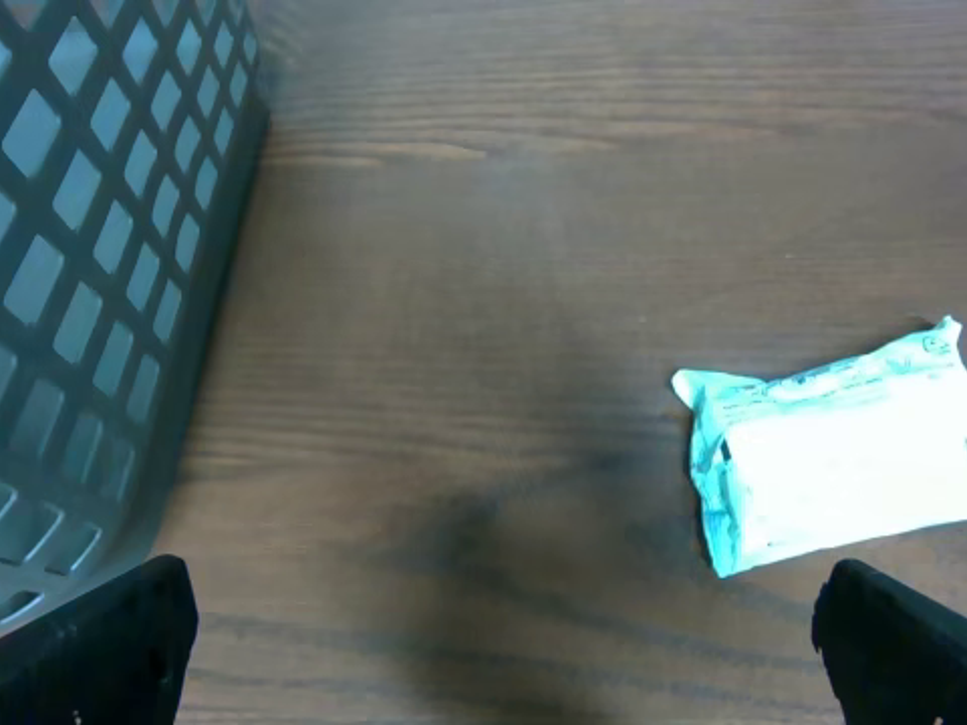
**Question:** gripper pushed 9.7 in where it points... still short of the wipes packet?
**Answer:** no

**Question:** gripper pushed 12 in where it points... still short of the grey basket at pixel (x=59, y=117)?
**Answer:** no

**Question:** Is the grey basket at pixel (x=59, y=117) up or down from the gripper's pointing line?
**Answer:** up

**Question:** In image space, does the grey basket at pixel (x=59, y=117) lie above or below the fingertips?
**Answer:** above

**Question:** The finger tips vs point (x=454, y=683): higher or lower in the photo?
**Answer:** higher

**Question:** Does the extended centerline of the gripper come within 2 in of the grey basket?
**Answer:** no

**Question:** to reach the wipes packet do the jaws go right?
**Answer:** yes

